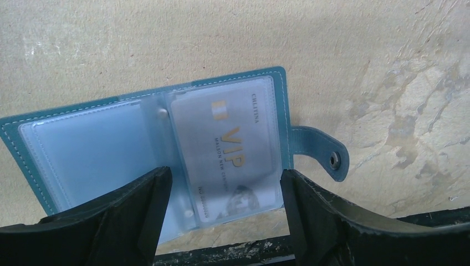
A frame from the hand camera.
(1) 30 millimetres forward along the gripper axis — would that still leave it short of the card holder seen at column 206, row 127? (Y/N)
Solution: N.
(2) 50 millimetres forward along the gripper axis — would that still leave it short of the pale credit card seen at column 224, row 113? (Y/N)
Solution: N.
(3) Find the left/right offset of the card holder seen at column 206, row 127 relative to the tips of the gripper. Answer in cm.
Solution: Left: 1.2 centimetres.
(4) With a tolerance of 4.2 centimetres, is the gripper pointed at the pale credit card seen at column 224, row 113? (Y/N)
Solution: Y.
